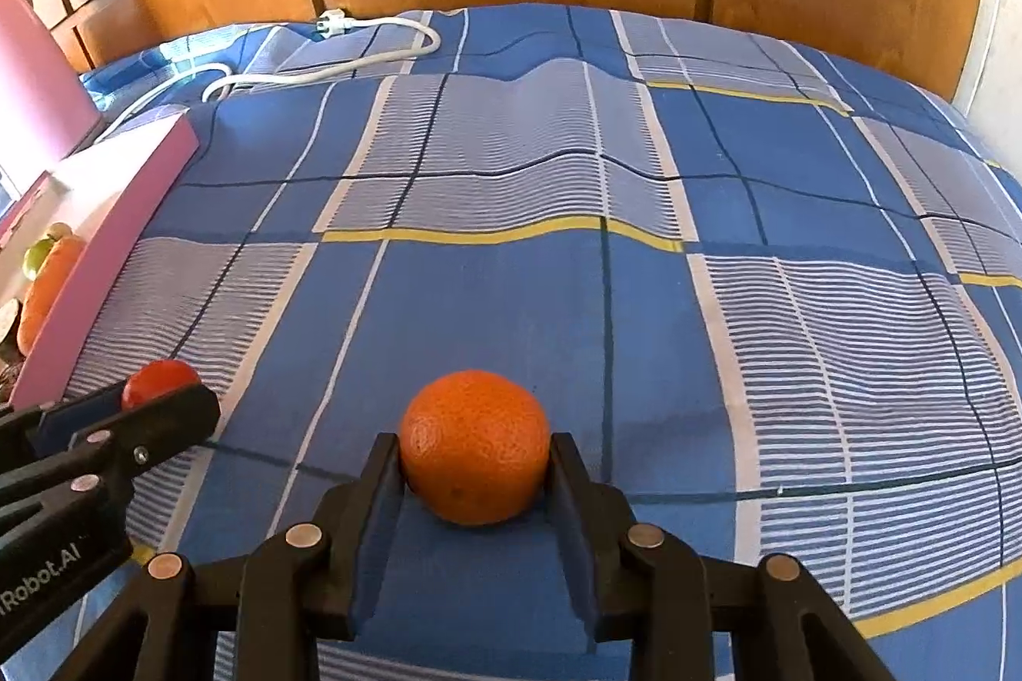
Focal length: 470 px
(1) Moving the red tomato located at 160,377 the greatest distance sideways to touch a side border, which border, left or right, would it touch?
Solution: Right
(2) Would moving the gripper rightward in the image take it from the orange located at 476,436 toward the red tomato located at 160,377?
Solution: No
